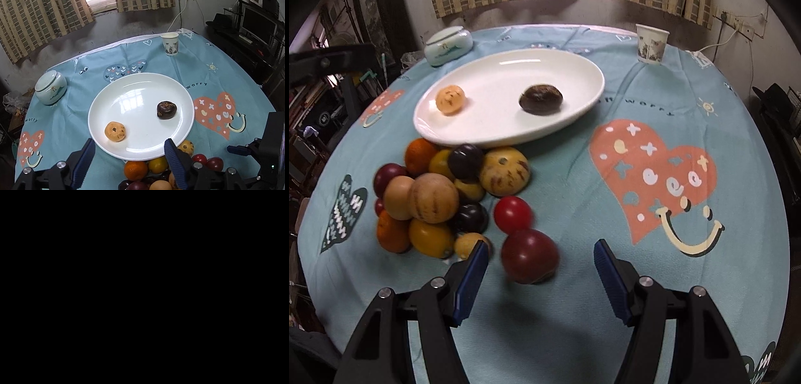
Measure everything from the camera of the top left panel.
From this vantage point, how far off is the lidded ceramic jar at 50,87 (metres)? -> 0.371 m
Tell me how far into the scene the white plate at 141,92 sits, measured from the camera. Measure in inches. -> 14.0 in
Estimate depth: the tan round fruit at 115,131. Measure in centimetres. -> 26.4 cm
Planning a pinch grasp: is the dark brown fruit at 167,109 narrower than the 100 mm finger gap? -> yes
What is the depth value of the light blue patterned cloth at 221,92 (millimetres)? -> 303 mm
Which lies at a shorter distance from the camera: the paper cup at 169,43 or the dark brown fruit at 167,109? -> the dark brown fruit
